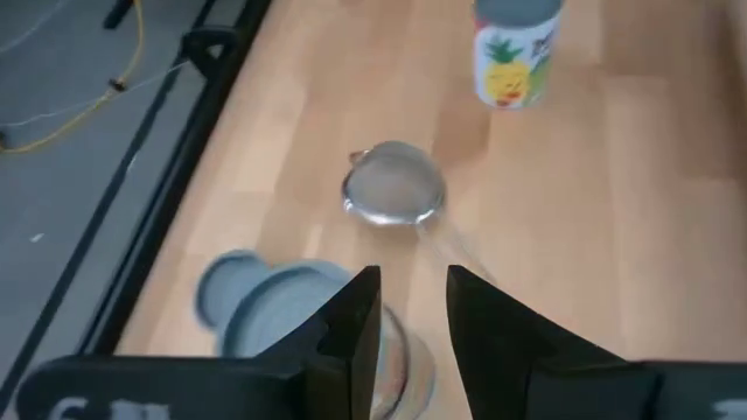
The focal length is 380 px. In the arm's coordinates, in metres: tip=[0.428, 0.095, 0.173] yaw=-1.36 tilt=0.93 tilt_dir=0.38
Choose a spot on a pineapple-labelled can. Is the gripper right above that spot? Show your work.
Pineapple-labelled can: pixel (517, 23)
Going straight down, the gripper lands at: (449, 375)
Gap right in the image ≈ 0.075 m
Gap up in the image ≈ 0.216 m
Image right, in the arm's axes = (cos(yaw), sin(yaw)) = (cos(-1.36), sin(-1.36)) = (0.209, -0.978)
Image up, in the arm's axes = (-sin(yaw), cos(yaw)) = (0.978, 0.209)
Move = gap right * image right + gap up * image up = 0.075 * (0.209, -0.978) + 0.216 * (0.978, 0.209) = (0.227, -0.028) m
Target = tip + move = (0.428, 0.095) + (0.227, -0.028) = (0.655, 0.067) m
Distance to move = sqrt(0.227^2 + (-0.028)^2) = 0.229 m
Lined up (within 0.02 m)? 0.229 >= 0.02, so no
